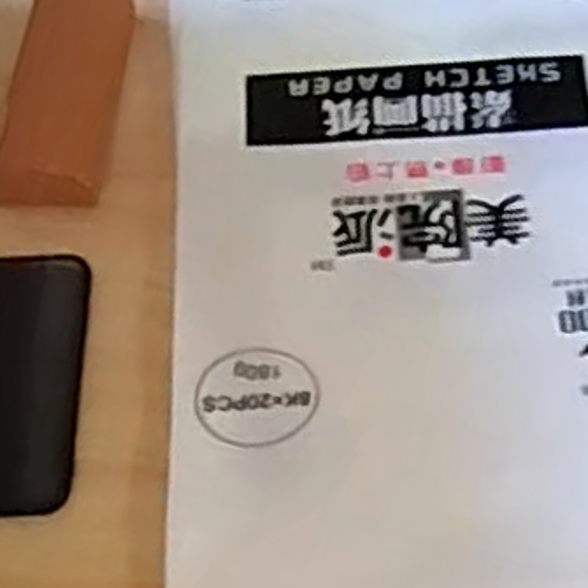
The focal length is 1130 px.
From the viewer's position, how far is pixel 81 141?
690mm

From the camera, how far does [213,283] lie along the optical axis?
61.8 centimetres

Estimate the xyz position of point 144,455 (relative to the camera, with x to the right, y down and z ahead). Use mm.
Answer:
(-76, 83, 587)

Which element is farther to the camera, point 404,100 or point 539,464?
point 404,100

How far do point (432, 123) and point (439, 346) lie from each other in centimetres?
14.8

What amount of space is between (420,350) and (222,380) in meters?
0.105

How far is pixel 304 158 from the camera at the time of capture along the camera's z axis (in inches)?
26.12

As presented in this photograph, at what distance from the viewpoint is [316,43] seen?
0.696 metres

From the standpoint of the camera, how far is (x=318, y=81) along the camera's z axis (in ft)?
2.243

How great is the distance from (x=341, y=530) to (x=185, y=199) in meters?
0.211

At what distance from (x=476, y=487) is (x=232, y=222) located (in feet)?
0.667

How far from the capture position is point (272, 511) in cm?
56.0

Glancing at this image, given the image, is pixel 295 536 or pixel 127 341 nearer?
pixel 295 536

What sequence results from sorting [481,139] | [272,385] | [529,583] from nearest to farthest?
[529,583] < [272,385] < [481,139]

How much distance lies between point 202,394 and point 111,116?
21.0cm

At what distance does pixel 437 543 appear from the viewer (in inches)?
21.64

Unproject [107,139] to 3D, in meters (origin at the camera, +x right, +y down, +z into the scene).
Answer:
(-0.112, -0.093, 0.696)

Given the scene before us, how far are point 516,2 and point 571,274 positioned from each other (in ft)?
0.638

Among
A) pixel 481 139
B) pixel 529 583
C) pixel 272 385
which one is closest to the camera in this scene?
pixel 529 583

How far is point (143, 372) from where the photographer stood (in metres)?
0.613

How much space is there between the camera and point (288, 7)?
2.329 ft

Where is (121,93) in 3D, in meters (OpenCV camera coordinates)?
(-0.106, -0.124, 0.714)

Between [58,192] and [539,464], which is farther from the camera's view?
[58,192]
